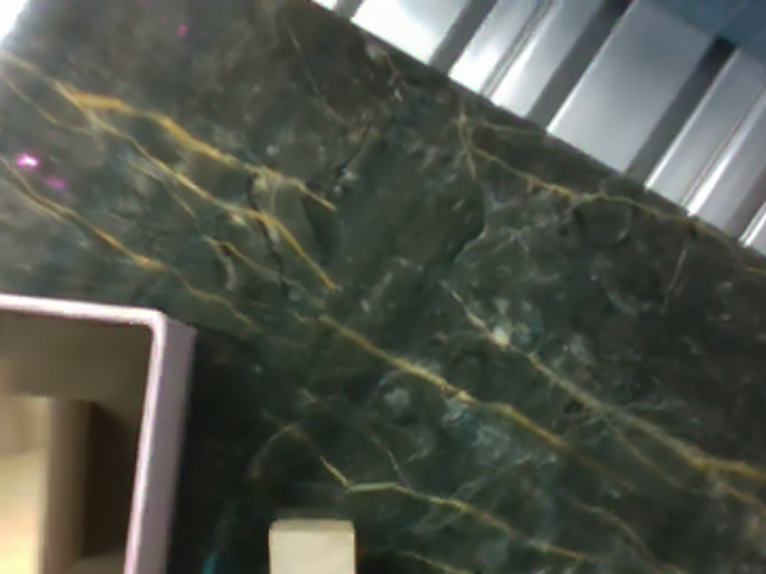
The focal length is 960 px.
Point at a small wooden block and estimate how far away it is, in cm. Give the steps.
Pixel: (308, 543)
Edge pixels: (272, 569), (355, 569)
Size in pixels = 355 - 272 = 83 px
True size ≈ 2.7 cm
Depth = focal length · true size / size in pixels = 960 · 2.7 / 83 = 31.2 cm
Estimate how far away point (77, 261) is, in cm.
35.4
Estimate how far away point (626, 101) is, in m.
0.35
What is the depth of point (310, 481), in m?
0.35
